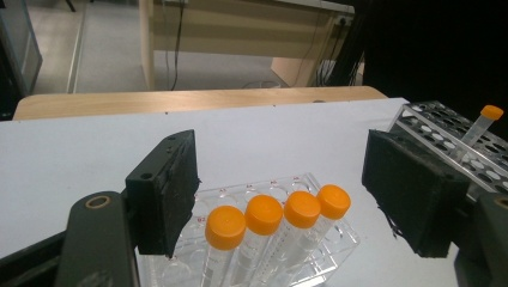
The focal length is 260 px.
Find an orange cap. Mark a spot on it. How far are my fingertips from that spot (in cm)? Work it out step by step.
Where the fingertips would meet: at (276, 148), depth ≈ 11.2 cm
Orange cap: at (224, 231), depth ≈ 13.0 cm
Forward = object depth − fingertip depth = 13.0 − 11.2 = 1.8 cm
Right of the fingertips ≈ -2.4 cm
Down from the fingertips ≈ 4.2 cm
Distance = √(forward² + right² + down²) = √(1.8² + (-2.4)² + 4.2²) = 5.2 cm
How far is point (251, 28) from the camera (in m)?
1.54
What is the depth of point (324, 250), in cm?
19.8
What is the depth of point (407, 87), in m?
1.28
